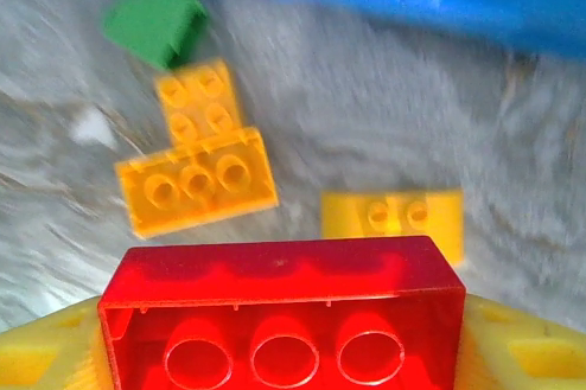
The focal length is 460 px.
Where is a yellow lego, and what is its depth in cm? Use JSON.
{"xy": [433, 212], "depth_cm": 19.1}
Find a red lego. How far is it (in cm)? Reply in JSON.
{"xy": [325, 333], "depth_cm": 8.2}
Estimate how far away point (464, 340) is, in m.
0.080
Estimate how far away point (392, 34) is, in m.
0.208
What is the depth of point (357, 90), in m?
0.210
